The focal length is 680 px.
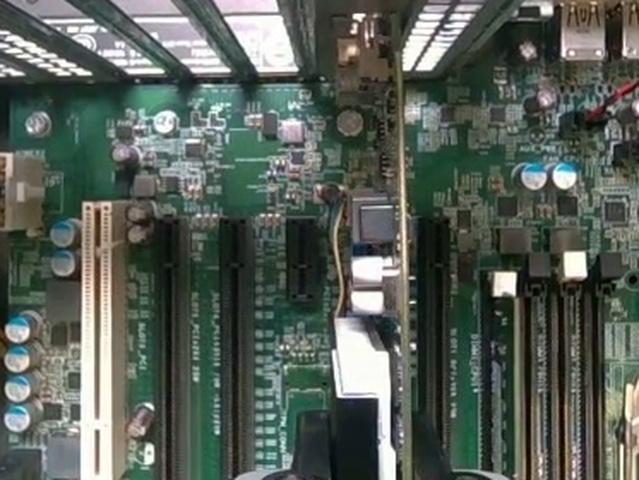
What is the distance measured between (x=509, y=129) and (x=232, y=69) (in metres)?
0.088

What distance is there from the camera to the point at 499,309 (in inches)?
8.33

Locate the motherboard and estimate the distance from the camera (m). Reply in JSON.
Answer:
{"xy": [264, 156], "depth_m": 0.213}

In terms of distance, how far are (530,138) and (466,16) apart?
82mm

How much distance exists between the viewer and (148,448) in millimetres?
218

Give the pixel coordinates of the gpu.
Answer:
[360,381]

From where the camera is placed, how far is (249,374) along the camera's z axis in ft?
0.710

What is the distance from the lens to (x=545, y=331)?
0.211 meters

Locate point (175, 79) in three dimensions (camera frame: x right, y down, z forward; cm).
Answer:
(-4.5, -5.1, 20.8)

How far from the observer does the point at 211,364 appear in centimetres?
21.7

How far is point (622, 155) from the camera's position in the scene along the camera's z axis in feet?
0.686

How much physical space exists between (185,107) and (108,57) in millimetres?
36

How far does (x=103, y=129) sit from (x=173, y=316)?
6.4 cm

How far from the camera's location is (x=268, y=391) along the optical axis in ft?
0.710

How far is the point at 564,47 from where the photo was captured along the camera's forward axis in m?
0.194

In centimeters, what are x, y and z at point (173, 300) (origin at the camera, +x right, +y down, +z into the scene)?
(-4.6, 1.9, 21.5)
